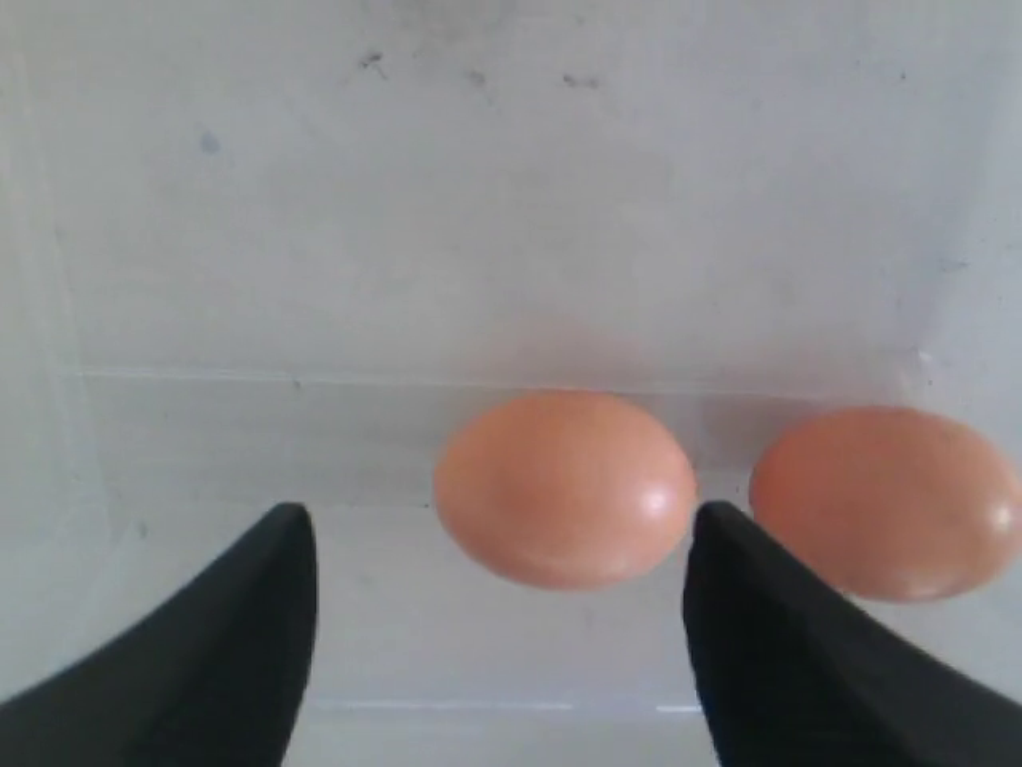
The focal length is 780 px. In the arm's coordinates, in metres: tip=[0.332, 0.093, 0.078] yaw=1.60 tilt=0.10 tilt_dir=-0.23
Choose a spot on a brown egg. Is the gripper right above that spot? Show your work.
Brown egg: pixel (566, 488)
Where the gripper would land: (510, 335)
Offset right in the image ≈ 0.012 m
Offset up in the image ≈ -0.018 m
Image right, in the arm's axes = (cos(yaw), sin(yaw)) = (cos(1.60), sin(1.60)) = (-0.029, 1.000)
Image up, in the arm's axes = (-sin(yaw), cos(yaw)) = (-1.000, -0.029)
Move = offset right × image right + offset up × image up = 0.012 × (-0.029, 1.000) + (-0.018) × (-1.000, -0.029) = (0.018, 0.013) m
Goal = tip + move = (0.332, 0.093) + (0.018, 0.013) = (0.350, 0.106) m
Length of the move = √(0.018² + 0.013²) = 0.022 m
Lined up (within 0.02 m)? 0.022 ≥ 0.02, so no
